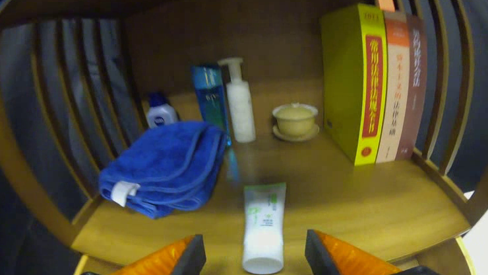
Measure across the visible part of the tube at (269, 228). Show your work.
Actual size ≈ 3.7 cm
Edges: (244, 228), (283, 229)
Size in pixels = √((283 − 244)² + (229 − 228)²) = 39 px
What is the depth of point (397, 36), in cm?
19.8
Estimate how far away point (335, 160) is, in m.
0.343
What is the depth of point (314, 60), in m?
0.381
